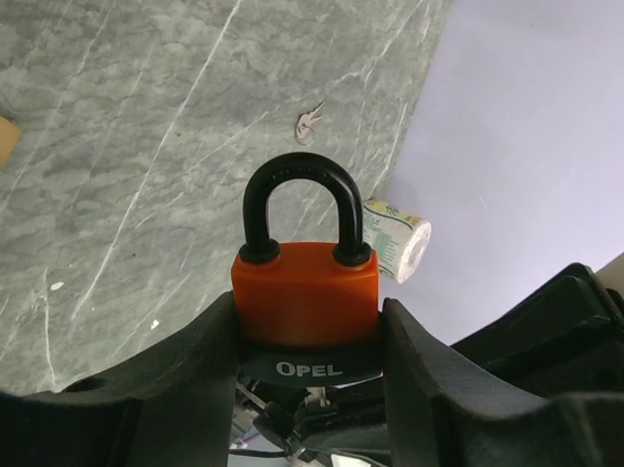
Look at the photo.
### How does the black shackle at (351, 251) compare with the paper roll at (399, 234) in distance from the camera? Answer farther or closer.
closer

### Would carrying the orange padlock at (306, 296) to the paper roll at (399, 234) move it farther from the camera or closer to the camera?
farther

